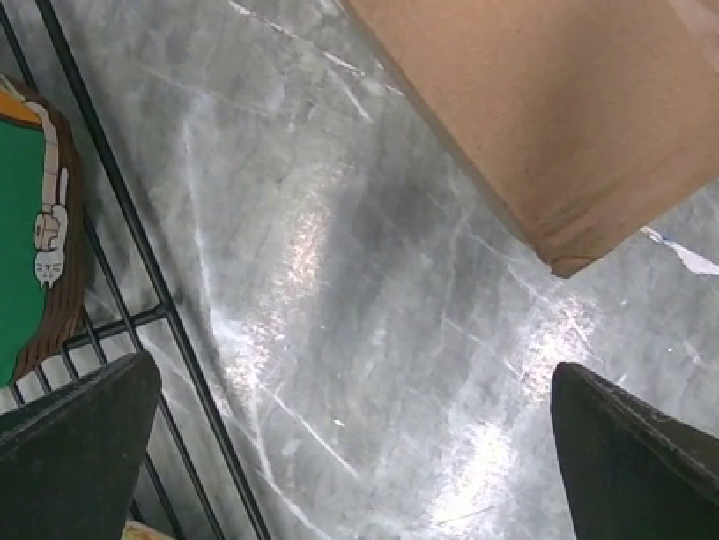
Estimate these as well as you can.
If the goal is to get the box located at x=605, y=29 farther from the photo's vertical midline, should I tap its right or left side?
Answer: left
If the box located at x=605, y=29 is the target, which direction of camera turn would correct the aim, right or left?
Answer: right
